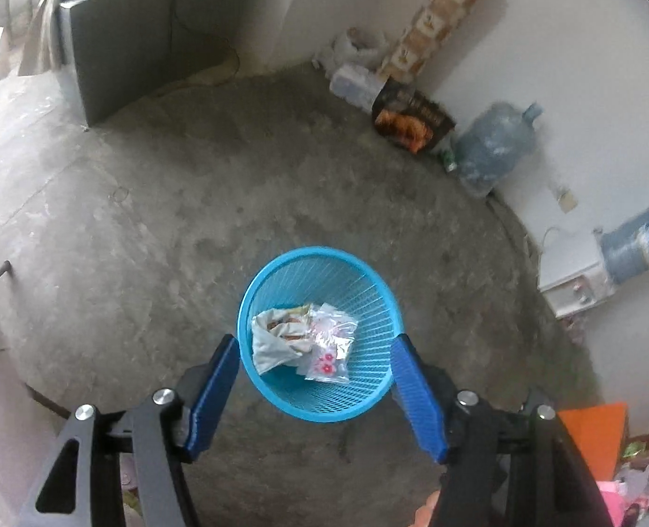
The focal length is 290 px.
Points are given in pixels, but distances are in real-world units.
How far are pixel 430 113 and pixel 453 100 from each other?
333 millimetres

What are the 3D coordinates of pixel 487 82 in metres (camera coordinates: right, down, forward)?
(0.687, -0.756, 0.886)

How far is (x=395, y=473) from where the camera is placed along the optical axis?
557 millimetres

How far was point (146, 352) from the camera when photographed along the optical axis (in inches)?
17.88

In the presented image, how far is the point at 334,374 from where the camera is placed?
45.5 cm

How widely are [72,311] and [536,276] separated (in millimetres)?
1721

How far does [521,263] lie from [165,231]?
4.496ft

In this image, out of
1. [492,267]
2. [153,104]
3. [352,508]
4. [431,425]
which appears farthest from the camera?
[492,267]

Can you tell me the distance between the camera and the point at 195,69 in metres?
0.737

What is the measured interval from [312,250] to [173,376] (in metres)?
0.354

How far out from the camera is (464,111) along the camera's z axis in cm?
103.8

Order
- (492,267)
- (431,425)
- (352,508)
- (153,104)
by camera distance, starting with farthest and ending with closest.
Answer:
(492,267)
(153,104)
(352,508)
(431,425)

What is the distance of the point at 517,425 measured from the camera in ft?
0.217

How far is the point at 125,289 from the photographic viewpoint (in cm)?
47.6

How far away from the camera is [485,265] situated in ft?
3.150

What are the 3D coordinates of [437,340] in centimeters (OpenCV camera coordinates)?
(31.4, 21.1, 73.8)

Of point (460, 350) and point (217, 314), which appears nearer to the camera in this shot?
point (217, 314)

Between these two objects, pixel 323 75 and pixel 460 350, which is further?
pixel 323 75

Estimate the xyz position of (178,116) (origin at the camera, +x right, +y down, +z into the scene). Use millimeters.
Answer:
(-412, -428, 677)

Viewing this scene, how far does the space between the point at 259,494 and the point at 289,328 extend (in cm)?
36.8

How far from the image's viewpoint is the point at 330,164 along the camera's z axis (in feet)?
2.688

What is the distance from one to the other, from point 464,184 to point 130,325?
124.2 cm
